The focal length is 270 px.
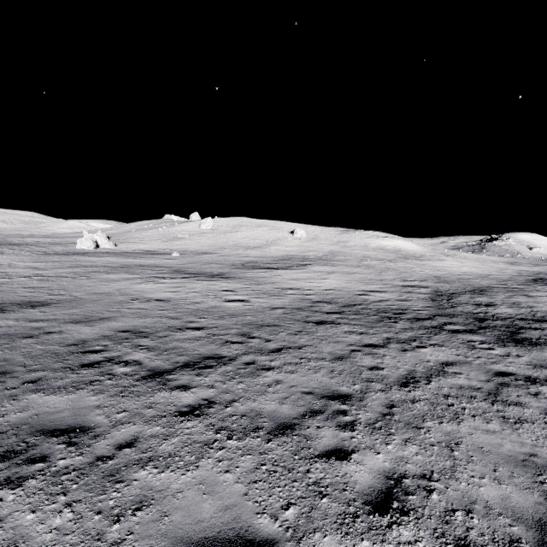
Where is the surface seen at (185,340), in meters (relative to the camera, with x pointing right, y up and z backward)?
(-3.33, -2.55, -10.38)

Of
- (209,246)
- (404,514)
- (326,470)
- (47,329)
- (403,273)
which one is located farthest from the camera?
(209,246)

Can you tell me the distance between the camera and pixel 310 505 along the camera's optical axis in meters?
4.08

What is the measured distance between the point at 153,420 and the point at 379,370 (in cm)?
646

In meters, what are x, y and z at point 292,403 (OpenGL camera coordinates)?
(0.46, -3.15, -6.61)

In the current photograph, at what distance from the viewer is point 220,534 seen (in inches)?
143

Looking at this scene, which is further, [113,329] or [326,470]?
[113,329]

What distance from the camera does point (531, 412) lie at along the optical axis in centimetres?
663

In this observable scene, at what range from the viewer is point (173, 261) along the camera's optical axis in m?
37.0

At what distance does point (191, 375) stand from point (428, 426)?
6002 mm

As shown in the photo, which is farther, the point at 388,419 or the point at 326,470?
the point at 388,419

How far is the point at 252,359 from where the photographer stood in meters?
8.98

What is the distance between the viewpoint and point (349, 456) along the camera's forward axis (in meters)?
5.04

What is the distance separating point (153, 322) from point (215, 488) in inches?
367

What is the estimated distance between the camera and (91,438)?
5.24m

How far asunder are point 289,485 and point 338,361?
5.06m

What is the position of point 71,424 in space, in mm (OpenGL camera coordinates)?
(-4154, -3100, -5621)

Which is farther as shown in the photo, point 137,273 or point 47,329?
point 137,273

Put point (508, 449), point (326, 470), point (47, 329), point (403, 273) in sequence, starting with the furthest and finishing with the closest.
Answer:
point (403, 273)
point (47, 329)
point (508, 449)
point (326, 470)

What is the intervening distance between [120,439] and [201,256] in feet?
129

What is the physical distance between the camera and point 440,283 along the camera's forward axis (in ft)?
93.8

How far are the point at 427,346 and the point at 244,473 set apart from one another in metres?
8.95

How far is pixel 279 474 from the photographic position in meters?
4.60
